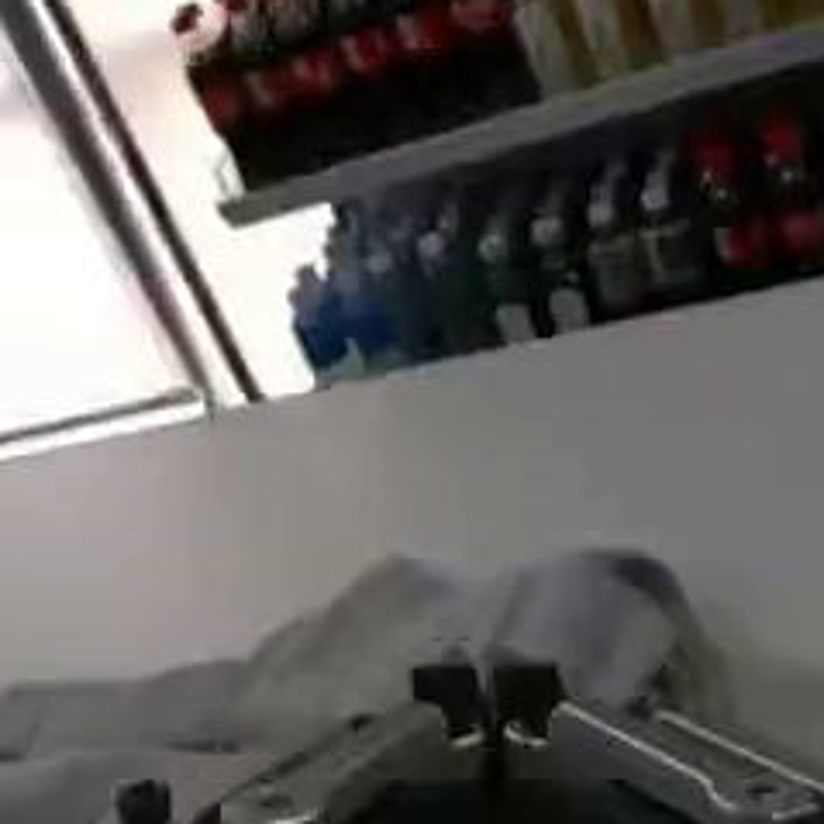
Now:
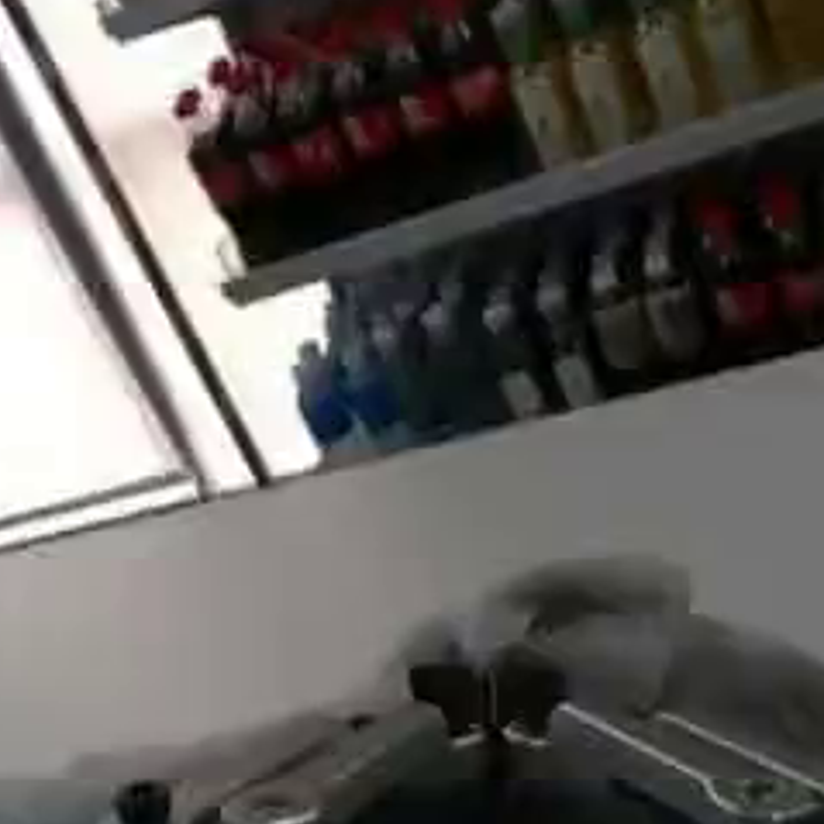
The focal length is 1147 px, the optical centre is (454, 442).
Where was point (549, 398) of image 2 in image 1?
[542, 327]
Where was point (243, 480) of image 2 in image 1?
[237, 400]
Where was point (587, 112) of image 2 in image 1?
[588, 40]
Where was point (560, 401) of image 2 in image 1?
[552, 329]
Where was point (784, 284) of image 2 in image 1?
[783, 223]
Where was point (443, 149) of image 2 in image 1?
[440, 74]
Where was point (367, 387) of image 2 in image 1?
[362, 313]
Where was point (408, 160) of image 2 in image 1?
[405, 84]
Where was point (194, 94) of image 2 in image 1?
[194, 9]
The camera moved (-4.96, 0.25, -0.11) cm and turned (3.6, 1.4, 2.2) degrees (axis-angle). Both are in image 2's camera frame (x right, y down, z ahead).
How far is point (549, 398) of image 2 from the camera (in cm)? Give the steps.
In image 1: (542, 327)
Lens distortion: small
With the camera's turn undone = (542, 327) rotated by (-3.6, -1.4, -2.2) degrees = (510, 397)
Disparity in x = 510 - 549 = -39 px
Pixels from centre = 510 - 454 = 56 px
Depth = (focal length * move right - pixels from centre * move ahead) / disparity = (1147 * (-4.96) - 56 * (-0.11)) / (-39) = (-5689.12 - (-6.16)) / (-39) = -5682.96 / (-39) = 145.7 cm
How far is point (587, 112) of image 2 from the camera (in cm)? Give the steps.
In image 1: (588, 40)
Lens distortion: small
With the camera's turn undone = (588, 40) rotated by (-3.6, -1.4, -2.2) degrees = (543, 116)
Disparity in x = 543 - 587 = -44 px
Pixels from centre = 543 - 454 = 89 px
Depth = (focal length * move right - pixels from centre * move ahead) / disparity = (1147 * (-4.96) - 89 * (-0.11)) / (-44) = (-5689.12 - (-9.79)) / (-44) = -5679.33 / (-44) = 129.1 cm
